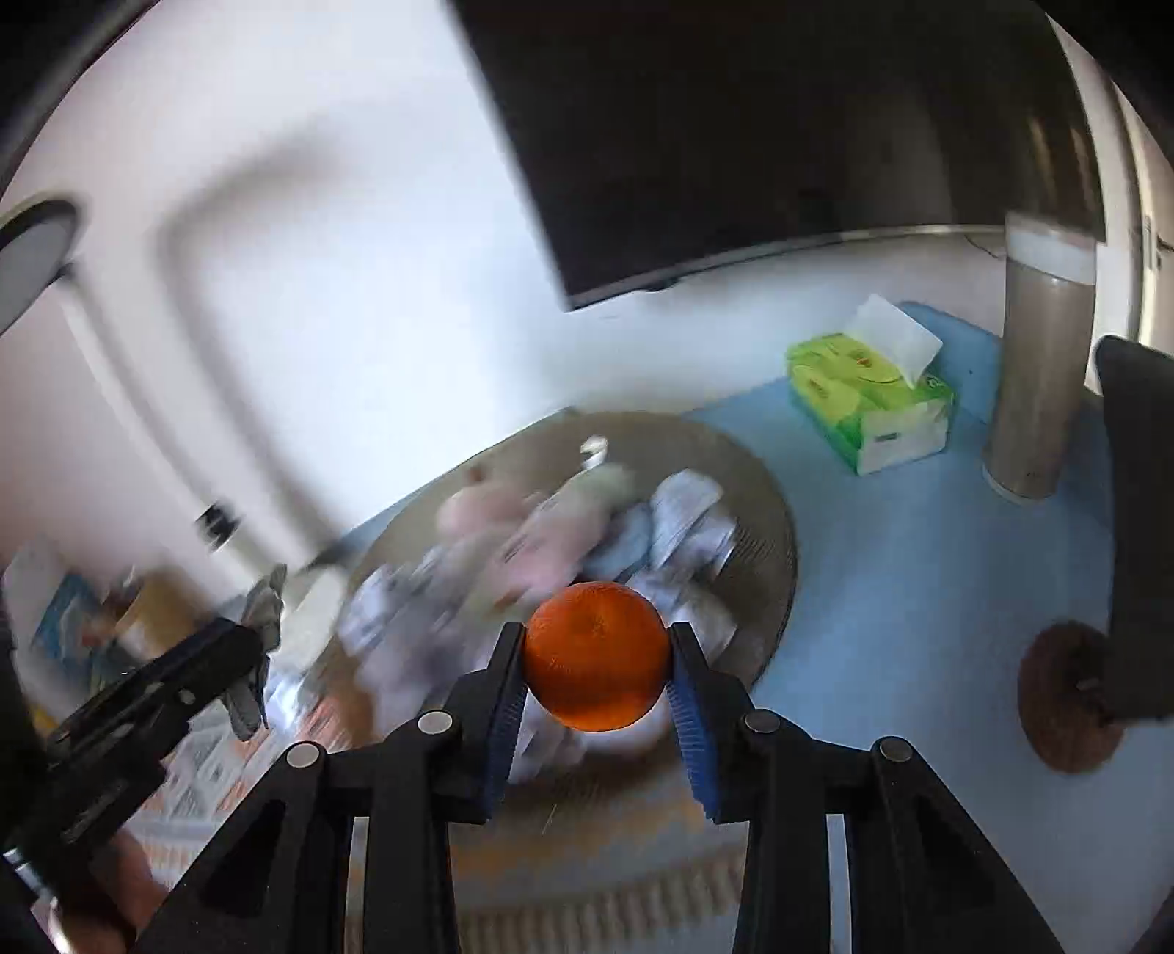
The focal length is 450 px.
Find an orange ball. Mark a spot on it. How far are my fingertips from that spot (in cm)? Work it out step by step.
Where the fingertips would meet: pixel (596, 641), depth ≈ 12.9 cm
Orange ball: pixel (596, 641), depth ≈ 10.0 cm
Ahead = object depth - fingertip depth = 10.0 - 12.9 = -2.9 cm
Right of the fingertips ≈ 0.0 cm
Down from the fingertips ≈ -0.8 cm
Total distance = sqrt(ahead^2 + right^2 + down^2) = sqrt((-2.9)^2 + 0.0^2 + (-0.8)^2) = 3.0 cm
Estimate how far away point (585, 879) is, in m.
0.155
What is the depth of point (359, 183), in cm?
24.4
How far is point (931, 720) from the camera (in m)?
0.152
